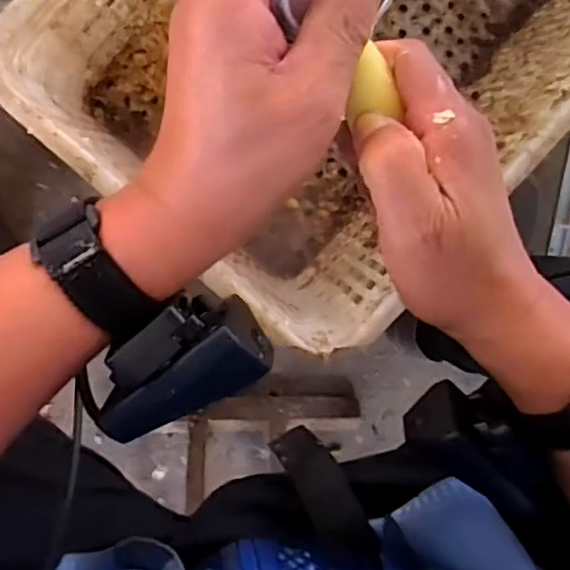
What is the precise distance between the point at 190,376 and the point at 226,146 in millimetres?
90

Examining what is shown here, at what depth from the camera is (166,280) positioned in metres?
0.24

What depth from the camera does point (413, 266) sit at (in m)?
0.26

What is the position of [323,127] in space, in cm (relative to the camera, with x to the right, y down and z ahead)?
(1.4, -5.9, 23.3)

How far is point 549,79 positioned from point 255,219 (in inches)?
16.76

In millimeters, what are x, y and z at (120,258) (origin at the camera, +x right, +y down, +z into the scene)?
(-60, -12, 240)

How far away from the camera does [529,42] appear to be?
26.75 inches

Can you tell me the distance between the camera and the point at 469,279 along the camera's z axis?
10.34 inches

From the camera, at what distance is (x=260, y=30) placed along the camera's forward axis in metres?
0.22

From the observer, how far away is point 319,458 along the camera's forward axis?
45.3 centimetres

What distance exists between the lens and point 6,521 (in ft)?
1.27

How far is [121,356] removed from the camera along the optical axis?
253 millimetres

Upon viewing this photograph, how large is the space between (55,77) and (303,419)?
0.47 metres

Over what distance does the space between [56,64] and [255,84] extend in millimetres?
402

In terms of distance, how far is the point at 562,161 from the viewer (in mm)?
813

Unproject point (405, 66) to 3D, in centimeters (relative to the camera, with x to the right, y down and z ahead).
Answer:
(5.0, -9.2, 25.8)

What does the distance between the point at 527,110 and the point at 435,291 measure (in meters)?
0.35

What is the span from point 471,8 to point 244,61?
2.082ft
